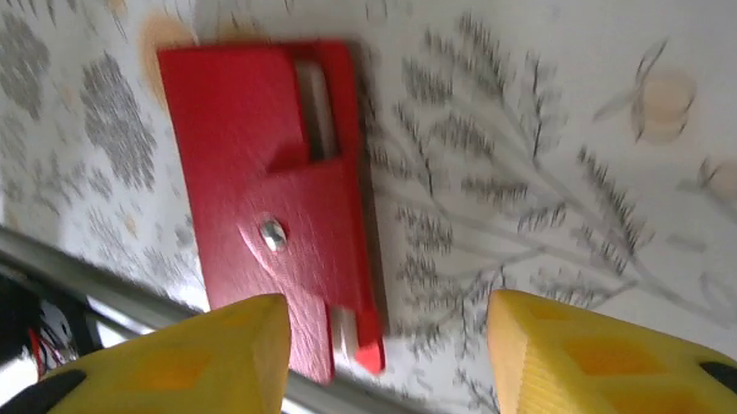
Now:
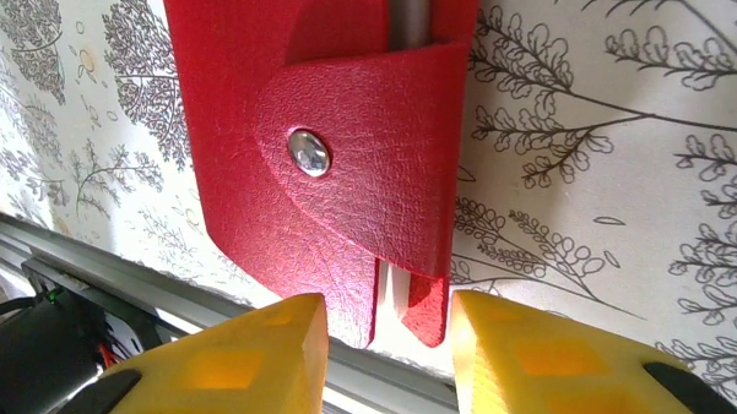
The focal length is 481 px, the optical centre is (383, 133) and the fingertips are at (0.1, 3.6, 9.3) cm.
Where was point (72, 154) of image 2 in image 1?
[36, 162]
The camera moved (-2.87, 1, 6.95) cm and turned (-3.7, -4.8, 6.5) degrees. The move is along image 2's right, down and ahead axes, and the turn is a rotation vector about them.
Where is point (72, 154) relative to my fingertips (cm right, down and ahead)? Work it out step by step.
Same point in image 1: (36, 162)
Lens distortion: small
With the camera's turn undone = (36, 162) rotated by (3.7, 4.8, -6.5) degrees = (98, 165)
Disparity in x = 98 − 72 = 26 px
Pixels from centre = 98 − 383 = -285 px
Depth = (focal length × move right − pixels from centre × move ahead) ÷ disparity = (481 × (-2.87) − (-285) × 6.95) ÷ 26 = (-1380.47 − (-1980.75)) ÷ 26 = 600.28 ÷ 26 = 23.1 cm
Right of the camera ≈ -15.1 cm
Down from the camera ≈ 1.1 cm
From the fingertips = (right, down, depth) − fingertips = (-15.1, 1.1, 23.1) − (0.1, 3.6, 9.3) = (-15.2, -2.5, 13.8) cm
Would the fingertips close on that exact spot? no
